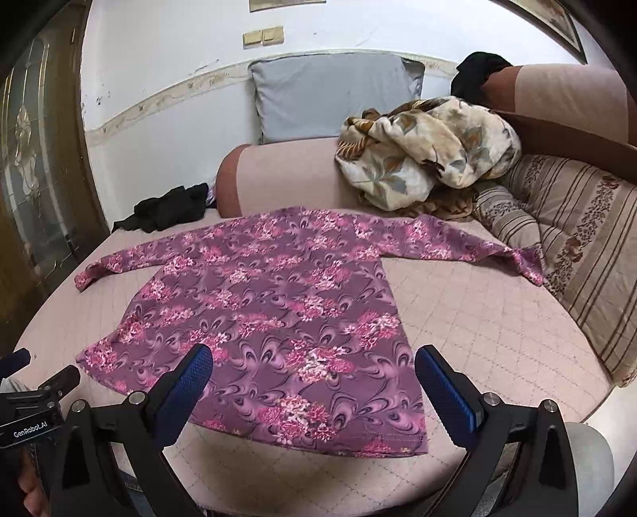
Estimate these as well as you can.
1. From the camera's point of view, is the crumpled floral blanket located at (426, 155) more than 10 in away? Return a boolean.
True
2. Who's farther from the camera here, point (393, 100) or point (466, 220)?
For point (393, 100) versus point (466, 220), the deeper object is point (393, 100).
3. Depth to the grey pillow located at (331, 100), please. [inches]
The camera sees the grey pillow located at (331, 100) at a depth of 29.8 in.
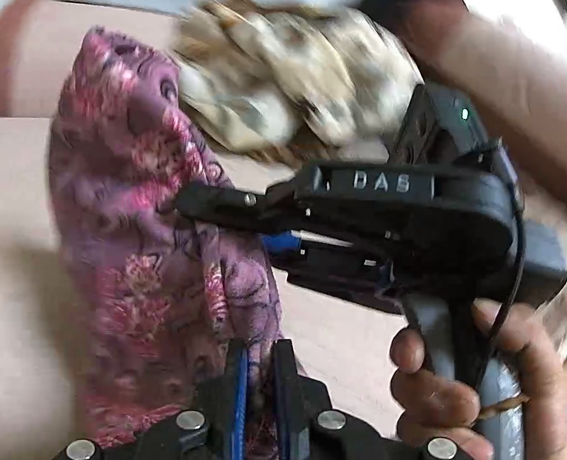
4. From the camera's point of view, is the crumpled beige patterned cloth located at (298, 81) more than 60 in away? Return a boolean.
False
5. Who's farther from the camera here, the cylindrical pink bolster located at (31, 52) or point (372, 218)?
For the cylindrical pink bolster located at (31, 52) versus point (372, 218), the deeper object is the cylindrical pink bolster located at (31, 52).
6. Depth to point (15, 368), please. [inches]
The camera sees point (15, 368) at a depth of 10.0 in.
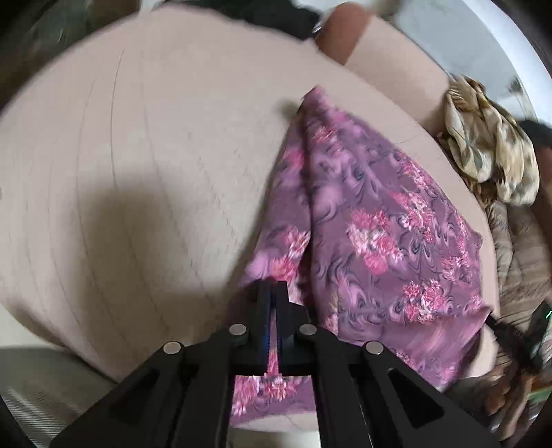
7. From the camera's point of view, is the purple floral garment located at (380, 221) more than 20 in away? Return a boolean.
False
8. Who's farther from the camera here, the pale pink quilted bed located at (138, 155) or point (406, 129)?
For the pale pink quilted bed located at (138, 155) versus point (406, 129), the deeper object is point (406, 129).
9. Depth to point (192, 316), please. [inches]
The camera sees point (192, 316) at a depth of 5.0 in.
